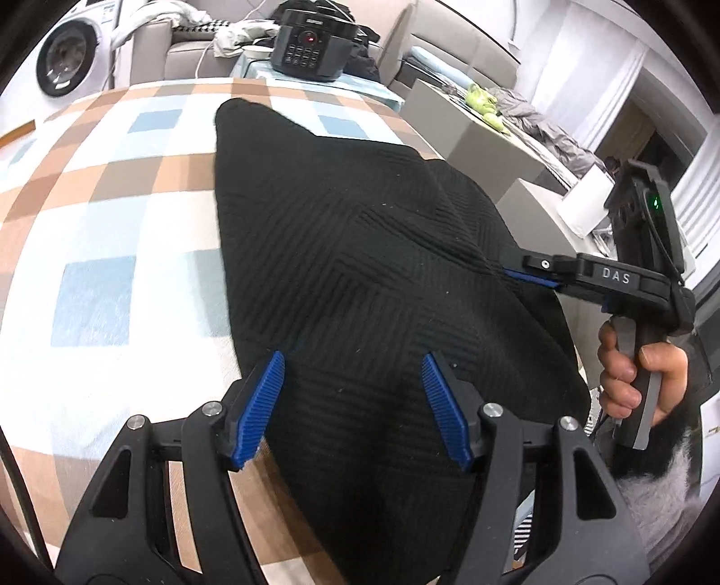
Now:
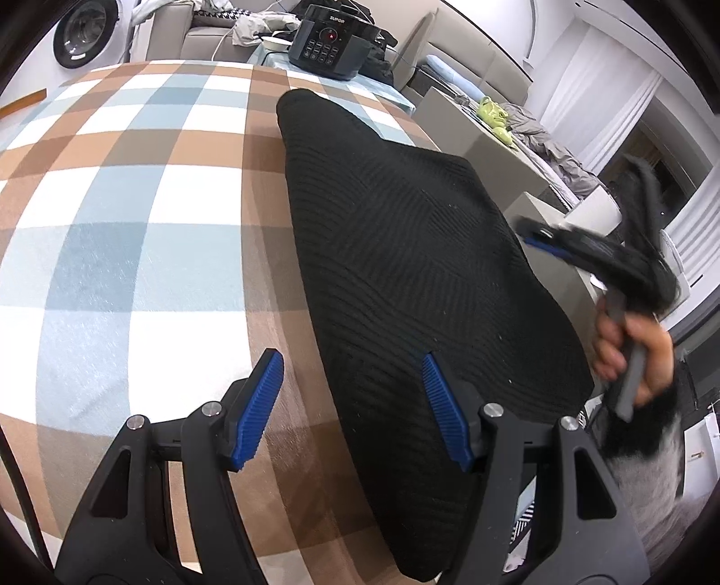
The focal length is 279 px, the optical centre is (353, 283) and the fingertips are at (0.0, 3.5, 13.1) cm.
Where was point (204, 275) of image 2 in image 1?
[191, 303]
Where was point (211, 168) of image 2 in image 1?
[192, 193]
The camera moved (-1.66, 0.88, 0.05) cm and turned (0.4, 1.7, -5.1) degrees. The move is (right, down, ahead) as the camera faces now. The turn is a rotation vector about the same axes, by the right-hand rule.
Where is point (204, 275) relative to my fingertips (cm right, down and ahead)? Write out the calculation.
In image 1: (191, 303)
Lens distortion: too large to triangulate
Depth ≈ 14.7 cm
Right of the camera ≈ -8.8 cm
Down from the camera ≈ -0.5 cm
Offset = (right, down, depth) − fingertips = (-8.8, -0.5, 14.7) − (0.0, 3.5, 13.1) = (-8.8, -4.0, 1.6) cm
Between the fingers? no
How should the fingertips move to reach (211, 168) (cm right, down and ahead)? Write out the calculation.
In image 1: (192, 193)
Lens distortion: too large to triangulate
Depth ≈ 19.9 cm
Right of the camera ≈ -12.0 cm
Down from the camera ≈ -9.8 cm
Offset = (right, down, depth) − fingertips = (-12.0, -9.8, 19.9) − (0.0, 3.5, 13.1) = (-12.0, -13.3, 6.8) cm
Between the fingers? no
